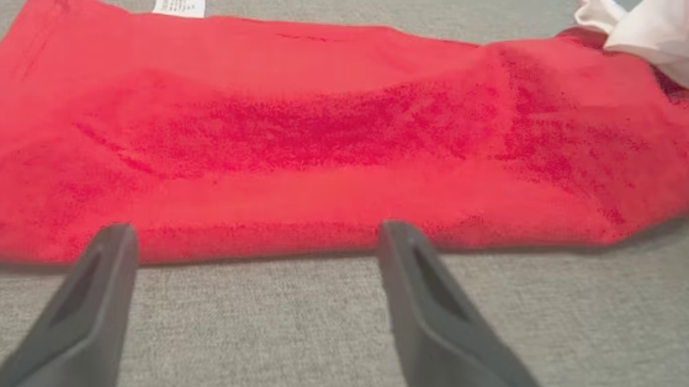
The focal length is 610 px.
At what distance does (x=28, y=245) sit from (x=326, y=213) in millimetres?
91

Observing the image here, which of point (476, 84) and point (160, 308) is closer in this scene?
point (160, 308)

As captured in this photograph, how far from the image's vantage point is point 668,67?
9.48 inches

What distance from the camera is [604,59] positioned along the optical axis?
23.8 cm

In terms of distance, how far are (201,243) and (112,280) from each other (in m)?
0.098

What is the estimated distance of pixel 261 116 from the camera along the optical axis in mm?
202

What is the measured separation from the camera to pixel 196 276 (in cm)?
18.5

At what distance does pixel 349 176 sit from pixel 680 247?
0.126 metres

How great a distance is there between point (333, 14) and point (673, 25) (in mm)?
156

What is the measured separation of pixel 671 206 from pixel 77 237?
0.658 ft

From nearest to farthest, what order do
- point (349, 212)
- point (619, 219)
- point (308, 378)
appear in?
1. point (308, 378)
2. point (349, 212)
3. point (619, 219)

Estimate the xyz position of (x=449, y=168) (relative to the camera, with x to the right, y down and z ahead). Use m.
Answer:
(0.037, -0.009, 0.226)

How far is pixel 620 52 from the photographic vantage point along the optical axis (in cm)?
24.4

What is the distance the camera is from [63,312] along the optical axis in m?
0.081

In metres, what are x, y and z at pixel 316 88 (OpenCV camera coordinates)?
(-0.010, -0.037, 0.212)

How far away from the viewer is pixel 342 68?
0.231 meters

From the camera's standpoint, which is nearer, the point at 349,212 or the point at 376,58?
the point at 349,212

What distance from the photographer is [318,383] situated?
0.172 metres

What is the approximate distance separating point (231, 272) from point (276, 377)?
36 mm

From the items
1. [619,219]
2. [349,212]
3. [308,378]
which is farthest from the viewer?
[619,219]

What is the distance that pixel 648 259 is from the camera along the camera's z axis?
0.759 feet

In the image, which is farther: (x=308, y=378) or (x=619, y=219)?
(x=619, y=219)

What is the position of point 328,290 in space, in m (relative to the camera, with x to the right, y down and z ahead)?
(-0.006, 0.030, 0.192)
